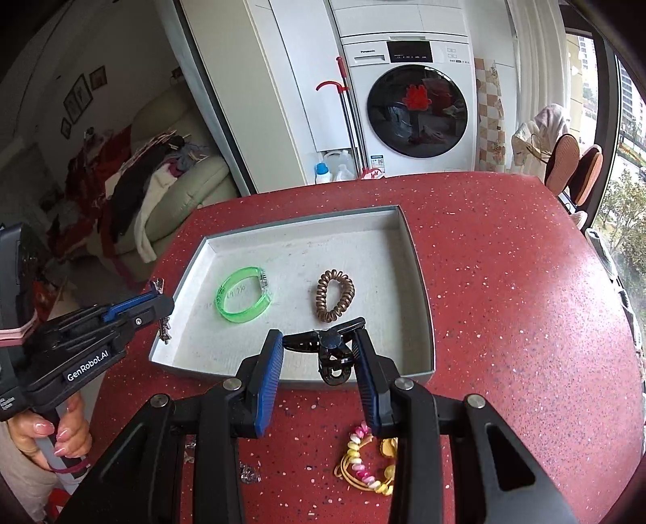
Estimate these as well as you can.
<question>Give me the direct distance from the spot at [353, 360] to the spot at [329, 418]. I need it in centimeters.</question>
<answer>around 11.0 centimeters</answer>
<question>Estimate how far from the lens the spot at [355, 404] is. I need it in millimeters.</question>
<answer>around 187 millimeters</answer>
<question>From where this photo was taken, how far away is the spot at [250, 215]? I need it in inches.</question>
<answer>around 17.1 inches</answer>
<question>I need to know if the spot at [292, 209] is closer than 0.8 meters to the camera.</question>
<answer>yes</answer>
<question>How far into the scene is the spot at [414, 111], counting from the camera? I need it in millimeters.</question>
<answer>around 902 millimeters</answer>
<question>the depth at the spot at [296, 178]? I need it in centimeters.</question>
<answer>around 105.3 centimeters</answer>
